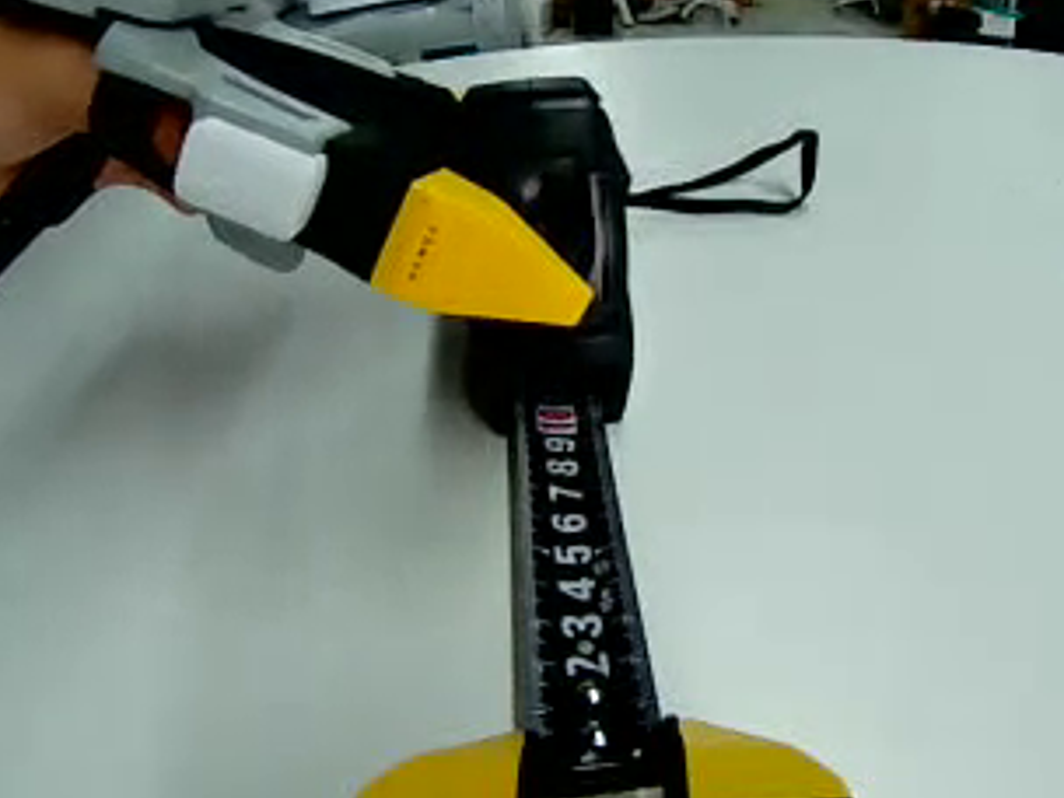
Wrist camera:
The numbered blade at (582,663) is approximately twenty-three millimetres in width.
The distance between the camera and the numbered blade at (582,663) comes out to one hundred twenty-six millimetres.
